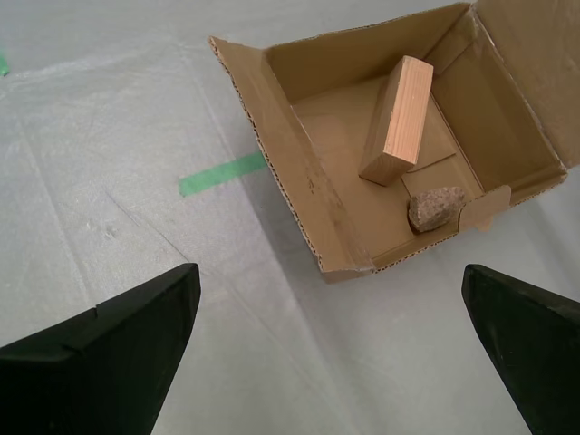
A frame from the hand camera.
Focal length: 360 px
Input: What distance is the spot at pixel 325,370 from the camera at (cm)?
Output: Somewhere near 34.5cm.
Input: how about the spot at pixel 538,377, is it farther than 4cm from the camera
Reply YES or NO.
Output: YES
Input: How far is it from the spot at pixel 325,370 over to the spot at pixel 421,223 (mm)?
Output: I get 182mm.
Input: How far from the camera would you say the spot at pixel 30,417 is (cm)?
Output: The camera is 4.8cm from the spot at pixel 30,417.
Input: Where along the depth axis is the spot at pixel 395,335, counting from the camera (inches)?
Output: Looks like 14.5in.
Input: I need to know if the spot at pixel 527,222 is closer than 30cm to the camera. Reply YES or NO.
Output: NO
